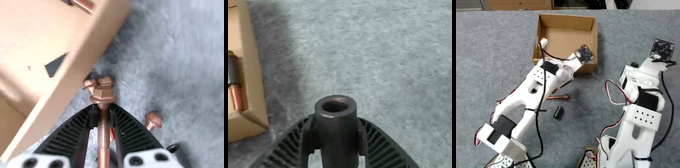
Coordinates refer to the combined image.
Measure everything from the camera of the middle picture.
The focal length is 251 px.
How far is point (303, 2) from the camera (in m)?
0.324
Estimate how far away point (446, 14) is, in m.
0.304
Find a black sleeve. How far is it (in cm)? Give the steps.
Position in the image: (336, 138)
Edge pixels: (318, 137), (358, 134)
Apparent span = √((358 − 318)² + (137 − 134)²) = 40 px
Actual span ≈ 2.0 cm
Distance from the camera = focal length × actual span / apparent span = 251 × 2.0 / 40 = 12.6 cm
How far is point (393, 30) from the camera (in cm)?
30.0
